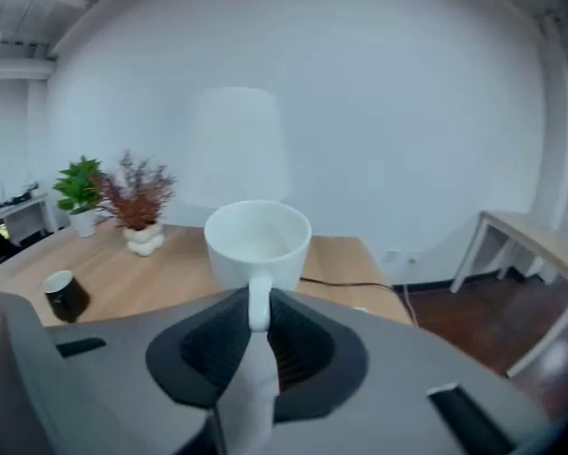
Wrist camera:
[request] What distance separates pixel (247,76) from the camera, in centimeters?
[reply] 71.2 centimeters
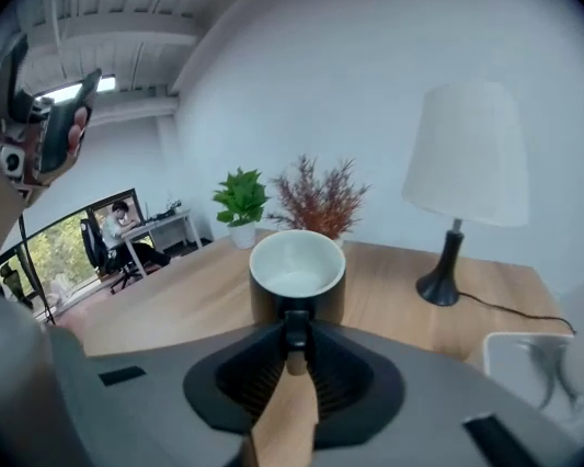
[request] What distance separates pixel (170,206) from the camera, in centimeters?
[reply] 254.6 centimeters
